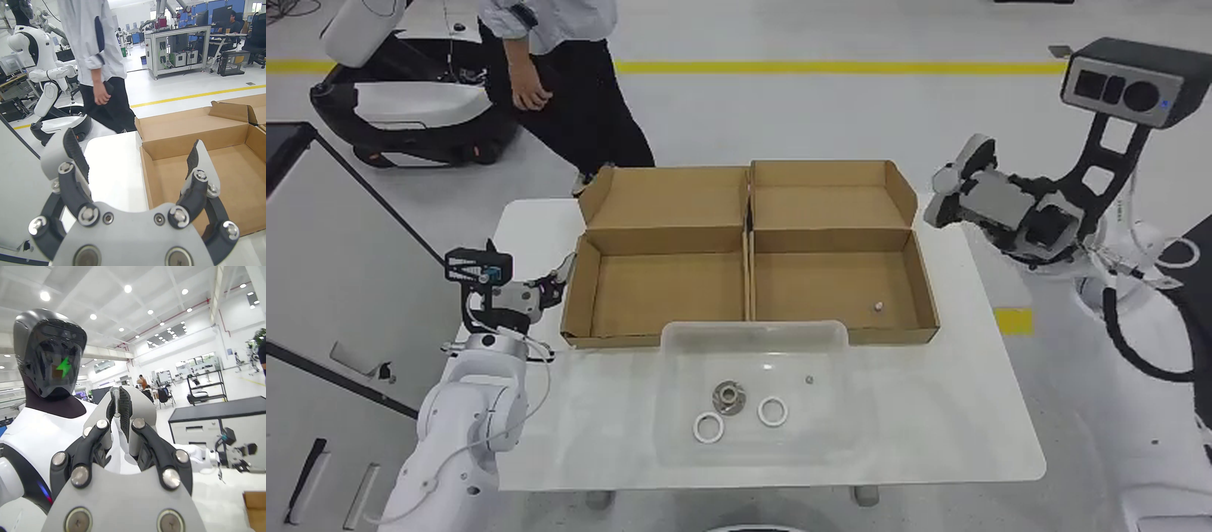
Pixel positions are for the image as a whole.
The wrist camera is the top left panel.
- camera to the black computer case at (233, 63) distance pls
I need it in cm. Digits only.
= 243
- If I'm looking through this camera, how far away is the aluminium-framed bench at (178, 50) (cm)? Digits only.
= 275
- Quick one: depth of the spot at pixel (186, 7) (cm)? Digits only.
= 233
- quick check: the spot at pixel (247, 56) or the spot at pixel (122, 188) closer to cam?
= spot at pixel (122, 188)
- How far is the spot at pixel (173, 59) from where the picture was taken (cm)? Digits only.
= 268
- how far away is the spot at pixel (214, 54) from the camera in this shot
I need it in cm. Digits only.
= 258
